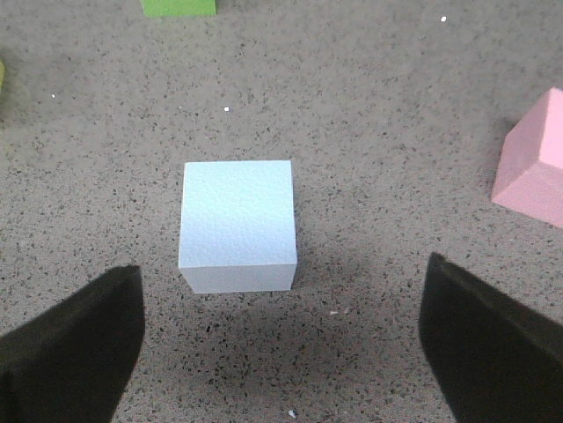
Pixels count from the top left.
### Could you tell me how far apart the point at [520, 100] and the point at [111, 308] really are? Report lengths in cm.
Around 35 cm.

### Check if the point at [531, 380] is closer to camera than the point at [59, 22].
Yes

### Which is more close to camera, the point at [111, 308] or the point at [29, 290]?
The point at [111, 308].

### Which is closest to the camera between the point at [201, 382] and the point at [520, 100]?
The point at [201, 382], I think.

### The point at [59, 22] is how far from the point at [531, 380]? Report lengths in cm.
Estimated: 41 cm.

### In three-dimensional space, how far apart are the point at [201, 382] and the point at [247, 262]? Report lengths in cm.
About 9 cm apart.

### How far does the point at [247, 262] lie from the point of view of this shot? Report lengths in cm.
The point at [247, 262] sits about 22 cm away.

